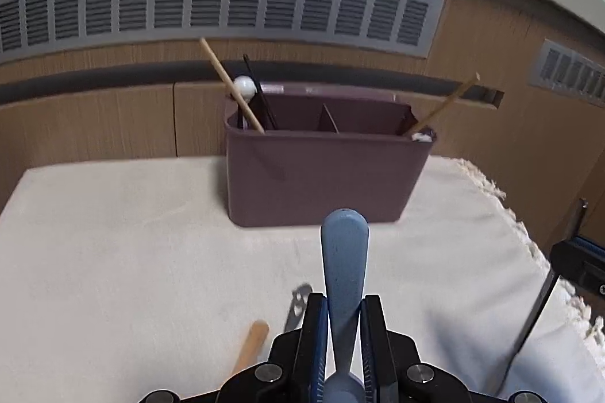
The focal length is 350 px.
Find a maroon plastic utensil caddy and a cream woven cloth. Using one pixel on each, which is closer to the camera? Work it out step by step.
Maroon plastic utensil caddy: pixel (293, 174), depth ≈ 28.9 cm
Cream woven cloth: pixel (118, 283), depth ≈ 24.1 cm
Compare the depths: 24.1 < 28.9
Closer to the camera: cream woven cloth
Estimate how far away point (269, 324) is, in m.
0.252
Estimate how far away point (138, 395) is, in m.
0.183
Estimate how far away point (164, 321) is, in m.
0.230
